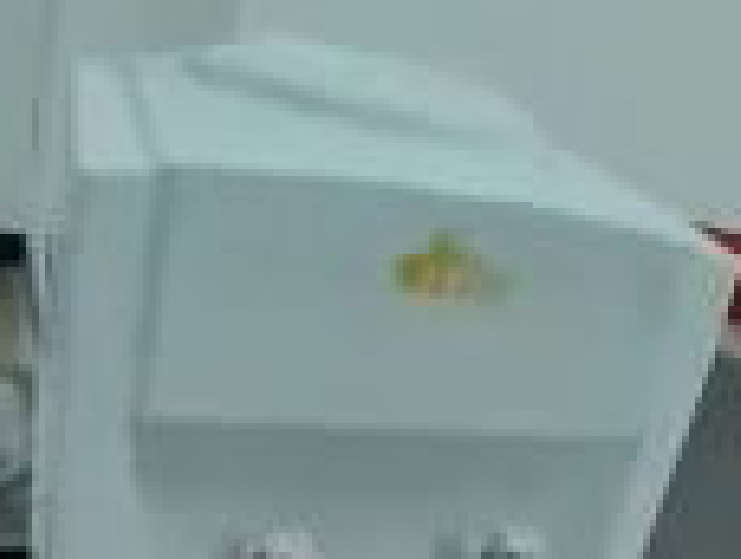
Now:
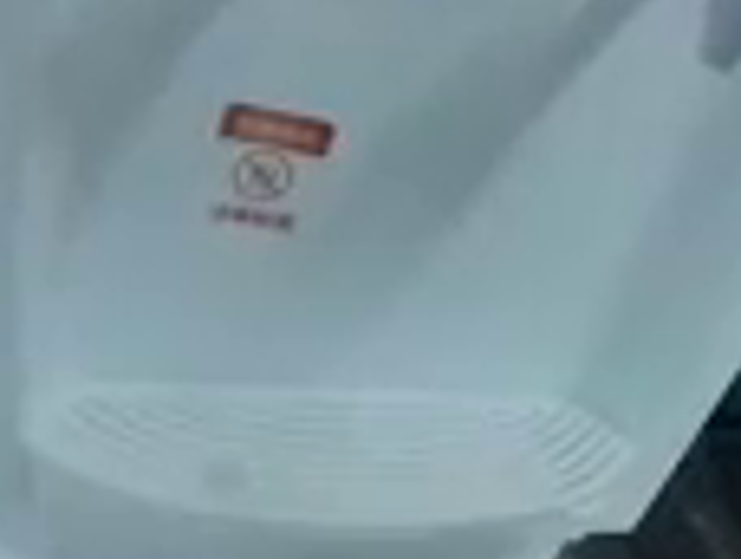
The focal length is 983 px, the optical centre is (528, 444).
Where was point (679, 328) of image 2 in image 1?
out of view
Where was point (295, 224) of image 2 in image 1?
out of view
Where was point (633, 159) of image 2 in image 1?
out of view
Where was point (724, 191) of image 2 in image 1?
out of view
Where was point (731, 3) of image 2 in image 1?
out of view
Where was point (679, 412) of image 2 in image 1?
out of view
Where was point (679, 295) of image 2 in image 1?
out of view
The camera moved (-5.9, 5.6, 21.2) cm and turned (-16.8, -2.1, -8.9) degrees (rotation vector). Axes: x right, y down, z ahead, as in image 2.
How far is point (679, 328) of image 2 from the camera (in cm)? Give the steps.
Same point in image 1: out of view, so can't triangulate
Depth by eye ≈ 37.4 cm
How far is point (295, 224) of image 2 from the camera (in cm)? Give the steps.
Same point in image 1: out of view, so can't triangulate
Depth by eye ≈ 30.5 cm
